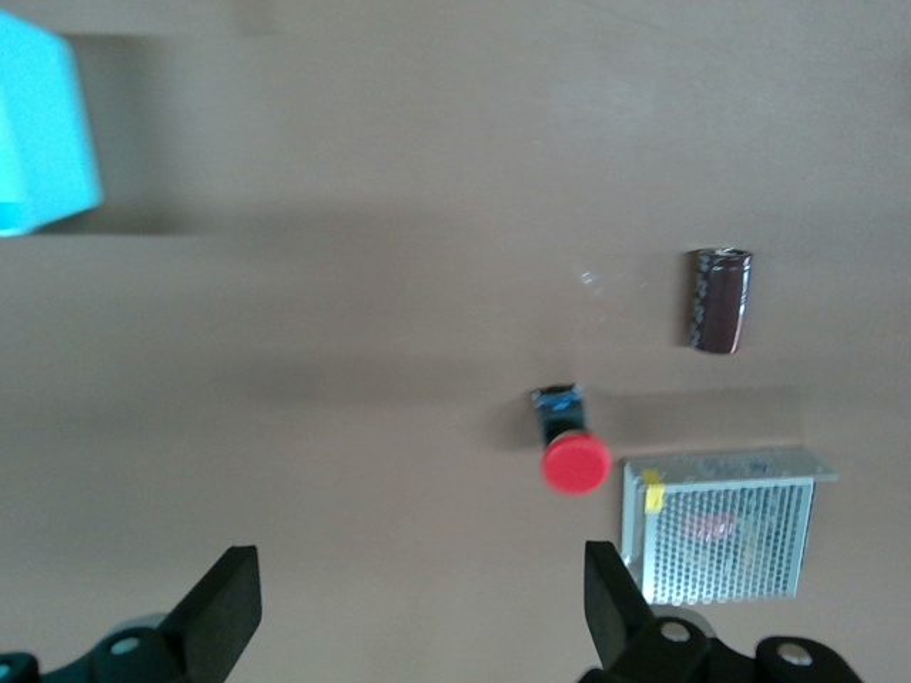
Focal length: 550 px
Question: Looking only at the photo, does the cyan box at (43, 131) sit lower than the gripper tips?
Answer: No.

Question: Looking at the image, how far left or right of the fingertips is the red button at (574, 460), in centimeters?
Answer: Right by 7.4 cm.

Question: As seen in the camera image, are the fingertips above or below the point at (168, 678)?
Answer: Above.

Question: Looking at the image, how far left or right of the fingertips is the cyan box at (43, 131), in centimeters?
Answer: Left by 20.7 cm.

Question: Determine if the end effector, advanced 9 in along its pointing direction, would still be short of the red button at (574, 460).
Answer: No.

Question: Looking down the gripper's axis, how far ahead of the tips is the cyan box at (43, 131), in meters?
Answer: Around 0.136 m.

